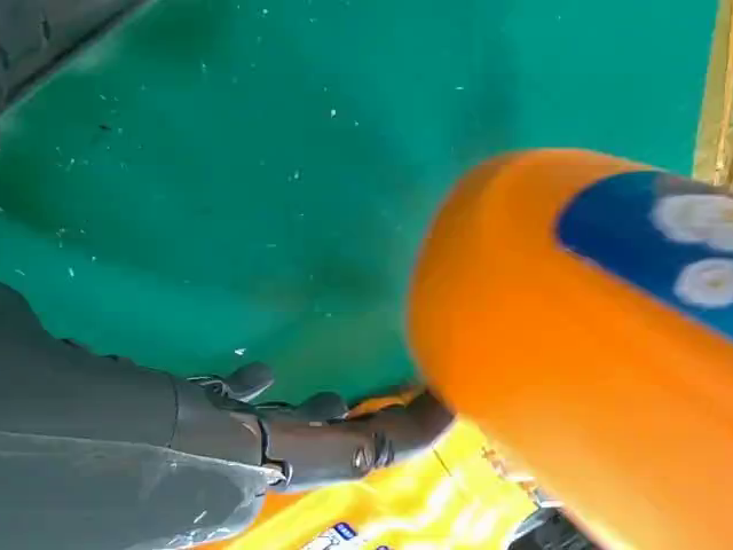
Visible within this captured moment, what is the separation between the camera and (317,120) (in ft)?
0.552

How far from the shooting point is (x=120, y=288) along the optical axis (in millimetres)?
180

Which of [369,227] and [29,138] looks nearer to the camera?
[29,138]

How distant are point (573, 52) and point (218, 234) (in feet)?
0.502

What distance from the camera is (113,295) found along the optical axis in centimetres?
18.1

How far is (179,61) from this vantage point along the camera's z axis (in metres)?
0.137

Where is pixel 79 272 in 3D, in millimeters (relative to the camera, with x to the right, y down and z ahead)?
(-102, -1, 168)

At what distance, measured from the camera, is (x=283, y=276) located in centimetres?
21.2

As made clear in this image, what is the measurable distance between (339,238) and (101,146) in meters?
0.099

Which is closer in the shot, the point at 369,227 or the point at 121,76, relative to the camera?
the point at 121,76

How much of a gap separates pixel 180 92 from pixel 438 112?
0.094 metres

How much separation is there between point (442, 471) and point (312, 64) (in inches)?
10.71

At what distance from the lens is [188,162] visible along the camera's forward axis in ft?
0.518

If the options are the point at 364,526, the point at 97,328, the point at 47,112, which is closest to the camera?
the point at 47,112

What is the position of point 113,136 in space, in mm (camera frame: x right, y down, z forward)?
(-75, -41, 142)

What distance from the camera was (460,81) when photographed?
183mm

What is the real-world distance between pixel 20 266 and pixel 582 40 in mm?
219

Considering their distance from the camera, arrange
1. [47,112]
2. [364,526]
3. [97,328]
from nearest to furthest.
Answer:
[47,112] → [97,328] → [364,526]

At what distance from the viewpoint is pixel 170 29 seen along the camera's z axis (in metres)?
0.130

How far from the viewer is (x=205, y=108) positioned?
14.9 centimetres

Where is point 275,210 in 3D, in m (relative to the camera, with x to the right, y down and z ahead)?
(-0.035, -0.025, 0.186)

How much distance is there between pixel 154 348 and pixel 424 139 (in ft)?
0.469

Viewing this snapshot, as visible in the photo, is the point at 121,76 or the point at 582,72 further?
the point at 582,72
